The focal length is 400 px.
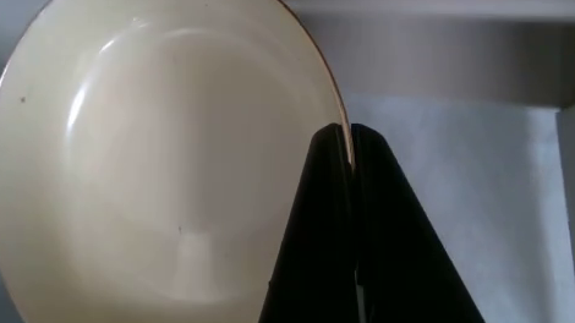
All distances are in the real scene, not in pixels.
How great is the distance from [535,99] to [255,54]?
45.9 cm

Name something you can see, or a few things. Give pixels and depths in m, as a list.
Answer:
- smaller bowl (159, 160): 0.167 m

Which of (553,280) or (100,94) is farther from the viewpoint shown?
(553,280)

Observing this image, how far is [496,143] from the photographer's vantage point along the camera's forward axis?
23.94 inches

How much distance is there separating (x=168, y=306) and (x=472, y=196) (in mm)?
570

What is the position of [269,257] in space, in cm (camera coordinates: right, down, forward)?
(-0.6, 3.6, 15.3)

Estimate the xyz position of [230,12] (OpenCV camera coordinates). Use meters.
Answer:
(-0.020, -0.053, 0.144)

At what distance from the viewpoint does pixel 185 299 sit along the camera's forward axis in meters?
0.160

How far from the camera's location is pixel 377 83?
1.756 feet

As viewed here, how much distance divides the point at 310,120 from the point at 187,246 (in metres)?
0.071

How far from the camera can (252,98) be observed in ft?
0.500

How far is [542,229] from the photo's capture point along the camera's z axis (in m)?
0.584

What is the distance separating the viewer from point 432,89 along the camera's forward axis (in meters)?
0.514

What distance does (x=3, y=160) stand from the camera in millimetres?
156

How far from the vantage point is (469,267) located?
2.027ft

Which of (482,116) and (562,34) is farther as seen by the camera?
(482,116)

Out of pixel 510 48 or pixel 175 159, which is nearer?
pixel 175 159

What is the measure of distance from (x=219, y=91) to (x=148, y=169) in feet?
0.145
